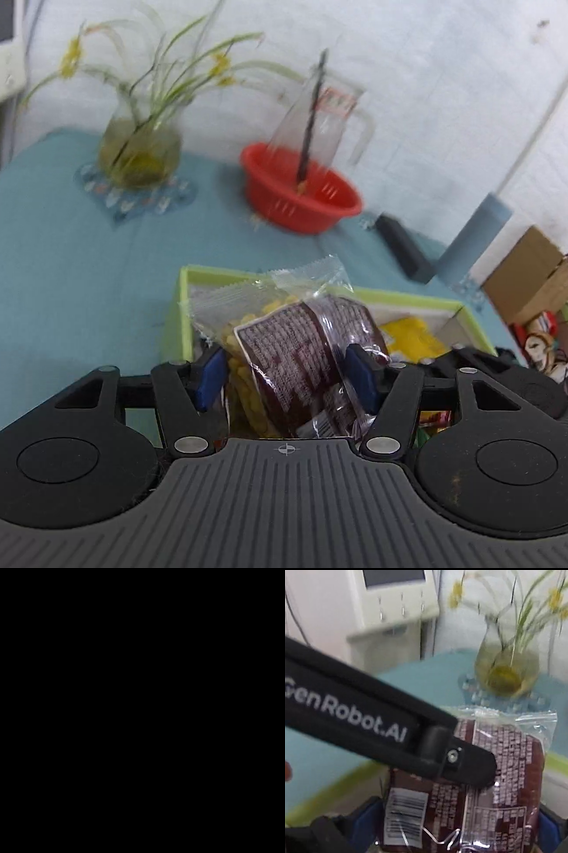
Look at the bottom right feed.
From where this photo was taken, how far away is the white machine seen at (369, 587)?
around 53.5 cm

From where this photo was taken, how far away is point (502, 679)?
around 45.4 cm

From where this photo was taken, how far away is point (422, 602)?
around 63.3 cm

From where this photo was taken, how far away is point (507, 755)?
around 12.7 cm

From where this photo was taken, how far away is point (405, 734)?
around 7.7 cm

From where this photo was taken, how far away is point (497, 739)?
around 13.3 cm

